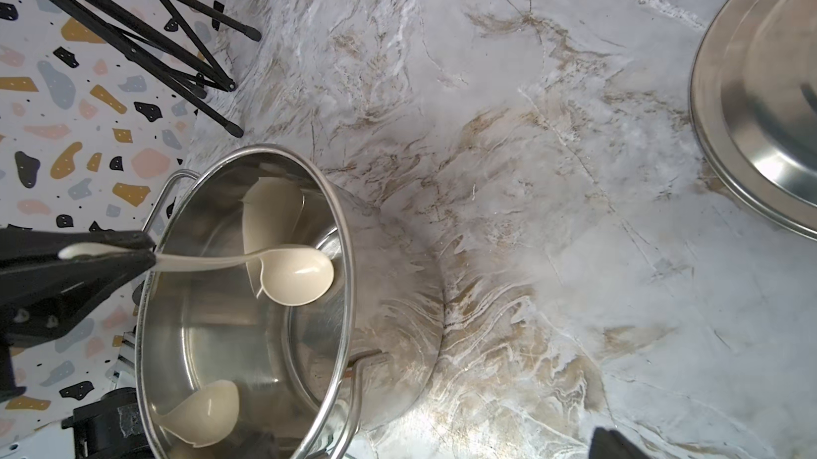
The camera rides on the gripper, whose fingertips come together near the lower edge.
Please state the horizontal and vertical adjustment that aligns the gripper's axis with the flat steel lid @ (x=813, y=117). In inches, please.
Move 11.0 in to the right and 2.6 in up.

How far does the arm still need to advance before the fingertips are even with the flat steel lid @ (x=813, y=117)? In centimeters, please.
Around 20.6 cm forward.

